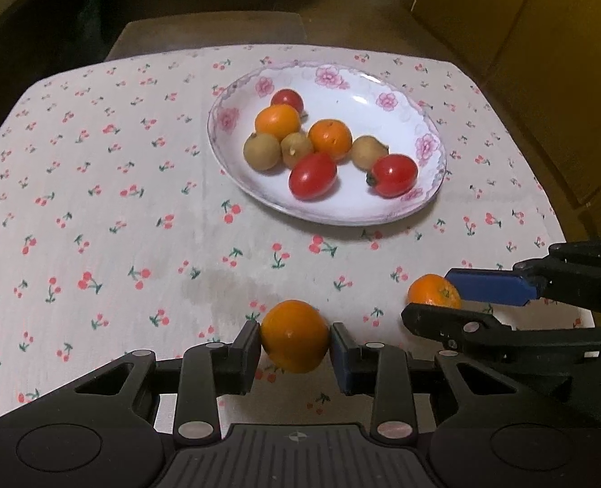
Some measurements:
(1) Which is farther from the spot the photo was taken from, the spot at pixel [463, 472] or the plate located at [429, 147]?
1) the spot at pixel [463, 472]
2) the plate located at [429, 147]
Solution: 2
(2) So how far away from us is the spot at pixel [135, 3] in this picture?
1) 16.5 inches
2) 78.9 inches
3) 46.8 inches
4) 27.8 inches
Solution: 4
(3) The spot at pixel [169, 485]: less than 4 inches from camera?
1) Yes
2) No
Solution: 1
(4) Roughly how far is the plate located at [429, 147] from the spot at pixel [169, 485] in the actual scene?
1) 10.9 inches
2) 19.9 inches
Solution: 1
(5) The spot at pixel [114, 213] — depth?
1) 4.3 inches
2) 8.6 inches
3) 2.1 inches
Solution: 2
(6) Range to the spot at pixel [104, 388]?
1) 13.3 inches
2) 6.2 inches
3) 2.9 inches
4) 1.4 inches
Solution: 3
